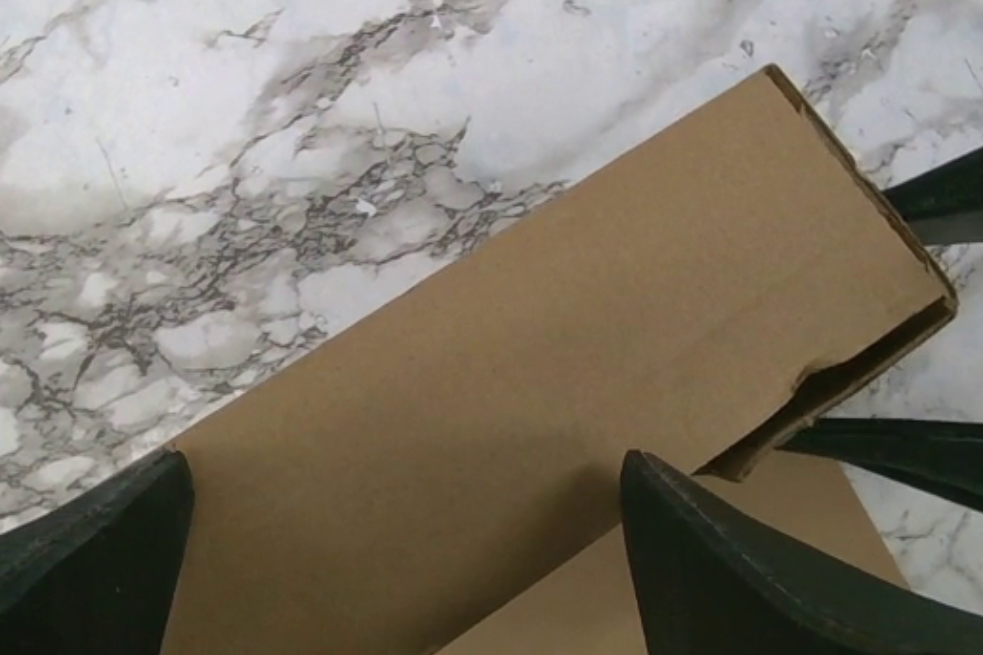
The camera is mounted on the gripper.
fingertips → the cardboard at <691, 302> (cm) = 6.5
